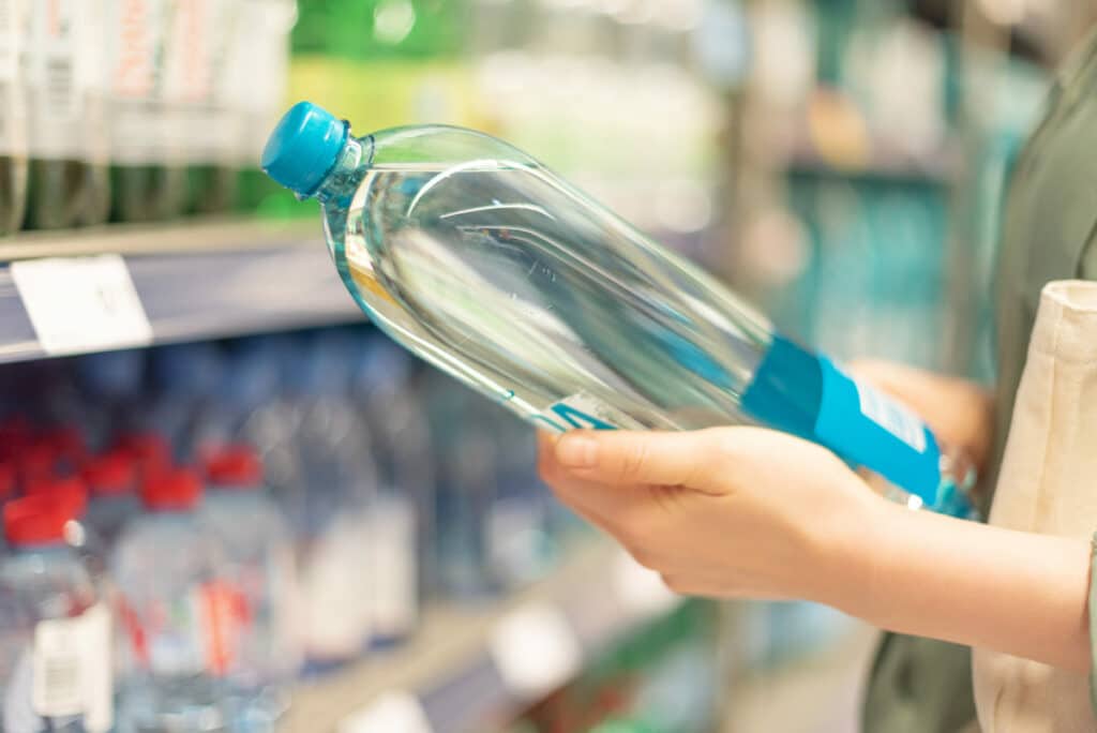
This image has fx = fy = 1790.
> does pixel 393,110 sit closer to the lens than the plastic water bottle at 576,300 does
no
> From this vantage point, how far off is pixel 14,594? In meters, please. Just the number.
0.746
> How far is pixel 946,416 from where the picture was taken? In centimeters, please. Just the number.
85.7
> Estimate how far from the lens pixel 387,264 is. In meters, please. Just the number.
0.712
